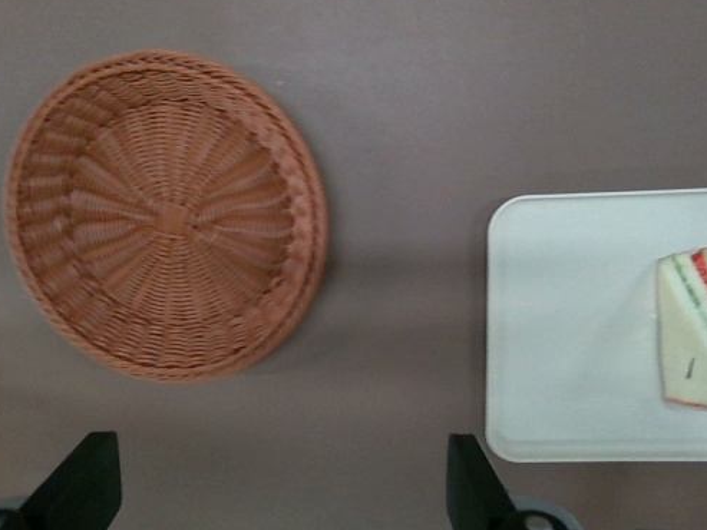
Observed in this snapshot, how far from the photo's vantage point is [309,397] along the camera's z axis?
22.31 inches

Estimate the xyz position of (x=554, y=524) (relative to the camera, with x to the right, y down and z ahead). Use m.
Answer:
(0.037, 0.048, 0.105)

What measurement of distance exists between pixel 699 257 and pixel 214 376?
0.453m

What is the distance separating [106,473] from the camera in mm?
139

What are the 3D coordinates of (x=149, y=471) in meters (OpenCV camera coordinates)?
(-0.222, 0.225, 0.594)

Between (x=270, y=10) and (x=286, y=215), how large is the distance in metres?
0.183

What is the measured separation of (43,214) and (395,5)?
1.221ft

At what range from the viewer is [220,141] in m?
0.499

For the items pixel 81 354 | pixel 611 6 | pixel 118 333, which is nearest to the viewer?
pixel 611 6

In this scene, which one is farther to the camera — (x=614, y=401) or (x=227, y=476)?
(x=227, y=476)

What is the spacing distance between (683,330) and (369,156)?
12.41 inches

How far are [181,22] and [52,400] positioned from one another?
41.2 cm

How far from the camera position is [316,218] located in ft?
1.539

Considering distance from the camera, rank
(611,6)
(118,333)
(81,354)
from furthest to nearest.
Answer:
(81,354) > (118,333) > (611,6)

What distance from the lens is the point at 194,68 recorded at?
449 millimetres

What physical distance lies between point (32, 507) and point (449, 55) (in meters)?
0.472

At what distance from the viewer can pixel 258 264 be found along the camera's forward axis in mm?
524

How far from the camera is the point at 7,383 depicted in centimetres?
58.0

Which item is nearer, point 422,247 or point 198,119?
point 198,119

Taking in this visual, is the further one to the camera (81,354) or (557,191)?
(81,354)

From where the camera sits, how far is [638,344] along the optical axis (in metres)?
0.538

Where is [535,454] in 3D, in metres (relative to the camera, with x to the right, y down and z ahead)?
(0.182, 0.190, 0.564)

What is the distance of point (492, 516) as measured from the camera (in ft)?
0.374
